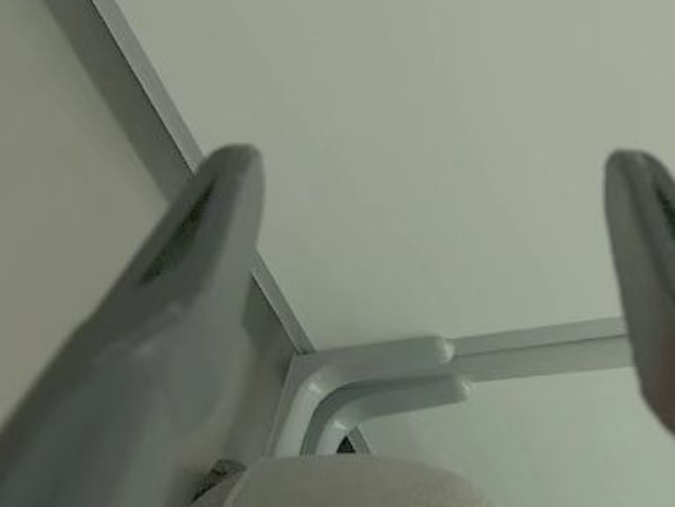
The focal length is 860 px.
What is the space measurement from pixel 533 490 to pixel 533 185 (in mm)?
463

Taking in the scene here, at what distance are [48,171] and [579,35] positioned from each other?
43.3cm

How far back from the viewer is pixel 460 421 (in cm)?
99.4

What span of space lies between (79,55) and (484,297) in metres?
0.439

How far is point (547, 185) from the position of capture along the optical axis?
0.742 meters

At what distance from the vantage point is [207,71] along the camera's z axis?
2.367 feet

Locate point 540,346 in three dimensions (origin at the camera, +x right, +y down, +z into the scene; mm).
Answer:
(210, 94, 890)

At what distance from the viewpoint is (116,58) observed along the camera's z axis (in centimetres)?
80.2

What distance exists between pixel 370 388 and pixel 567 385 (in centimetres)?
20.9

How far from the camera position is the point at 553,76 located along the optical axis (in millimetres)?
664

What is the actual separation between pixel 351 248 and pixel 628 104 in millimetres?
298

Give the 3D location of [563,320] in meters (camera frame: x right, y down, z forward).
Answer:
(0.226, 0.066, 0.858)

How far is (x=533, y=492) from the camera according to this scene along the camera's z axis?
1054 millimetres

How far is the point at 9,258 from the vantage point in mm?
658

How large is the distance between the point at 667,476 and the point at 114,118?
2.339ft

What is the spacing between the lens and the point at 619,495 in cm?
102.6

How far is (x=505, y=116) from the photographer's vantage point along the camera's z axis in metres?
0.699

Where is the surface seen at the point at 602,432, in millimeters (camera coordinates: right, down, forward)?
(292, 195, 959)
